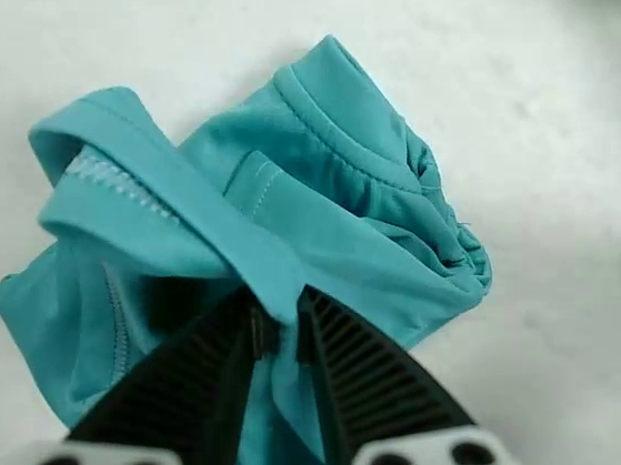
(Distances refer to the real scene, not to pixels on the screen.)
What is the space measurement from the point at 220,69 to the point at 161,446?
15.4 cm

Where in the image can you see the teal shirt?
[342,213]

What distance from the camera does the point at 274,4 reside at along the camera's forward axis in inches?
7.63

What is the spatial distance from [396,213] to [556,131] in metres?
0.075

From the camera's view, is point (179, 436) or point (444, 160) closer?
point (179, 436)

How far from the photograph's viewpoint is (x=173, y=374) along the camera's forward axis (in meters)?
0.095

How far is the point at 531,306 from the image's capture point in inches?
8.15

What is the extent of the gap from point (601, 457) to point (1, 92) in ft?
0.962

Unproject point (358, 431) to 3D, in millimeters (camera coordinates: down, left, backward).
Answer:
(33, -8, -84)

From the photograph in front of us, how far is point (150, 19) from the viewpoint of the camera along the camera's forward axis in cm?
19.7

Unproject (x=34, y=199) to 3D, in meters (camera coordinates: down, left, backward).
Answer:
(-0.014, 0.115, -0.209)

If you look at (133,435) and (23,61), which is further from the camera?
(23,61)

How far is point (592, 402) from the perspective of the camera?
0.696 ft

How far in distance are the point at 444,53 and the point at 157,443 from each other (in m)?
0.170

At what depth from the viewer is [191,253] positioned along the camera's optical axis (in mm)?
117

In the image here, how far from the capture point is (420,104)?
196 millimetres

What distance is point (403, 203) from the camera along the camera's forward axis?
17.7cm
